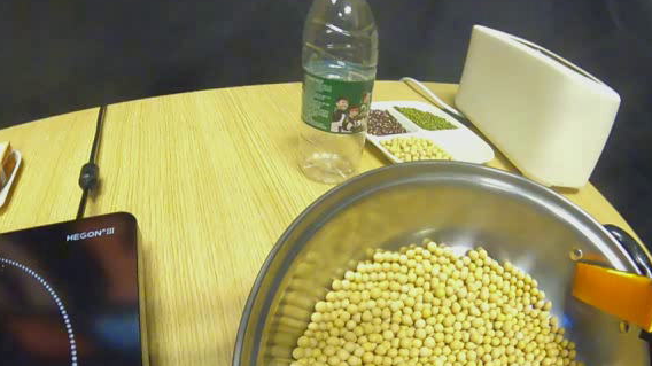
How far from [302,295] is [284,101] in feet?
1.349

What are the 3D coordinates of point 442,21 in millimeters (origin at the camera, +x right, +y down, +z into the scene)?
(268, -369, 659)

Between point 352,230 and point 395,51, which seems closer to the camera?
point 352,230

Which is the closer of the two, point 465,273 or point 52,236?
point 52,236

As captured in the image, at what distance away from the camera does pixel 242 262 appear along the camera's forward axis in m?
0.269

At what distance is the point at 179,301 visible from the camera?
0.227 m

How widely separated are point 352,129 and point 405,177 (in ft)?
0.367

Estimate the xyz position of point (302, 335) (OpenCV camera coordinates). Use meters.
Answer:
(-0.009, 0.097, 0.192)

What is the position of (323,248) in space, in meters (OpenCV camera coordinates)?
(-0.001, 0.041, 0.205)

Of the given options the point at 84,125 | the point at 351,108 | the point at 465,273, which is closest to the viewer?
the point at 465,273

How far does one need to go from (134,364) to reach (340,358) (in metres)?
0.112

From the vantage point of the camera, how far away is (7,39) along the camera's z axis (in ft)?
1.209

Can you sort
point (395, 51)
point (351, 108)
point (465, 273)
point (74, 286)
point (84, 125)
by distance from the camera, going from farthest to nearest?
point (395, 51) → point (84, 125) → point (351, 108) → point (465, 273) → point (74, 286)

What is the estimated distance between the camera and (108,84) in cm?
50.7

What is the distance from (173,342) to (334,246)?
0.124 meters

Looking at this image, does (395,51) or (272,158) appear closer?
(272,158)

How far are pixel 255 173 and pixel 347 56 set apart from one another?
16.5 cm

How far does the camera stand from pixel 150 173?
0.352 m

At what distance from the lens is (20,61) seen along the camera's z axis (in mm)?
404

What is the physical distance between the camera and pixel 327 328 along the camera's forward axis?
0.200 metres

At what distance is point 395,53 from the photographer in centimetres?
68.1

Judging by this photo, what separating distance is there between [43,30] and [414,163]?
551mm

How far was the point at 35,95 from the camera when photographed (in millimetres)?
452
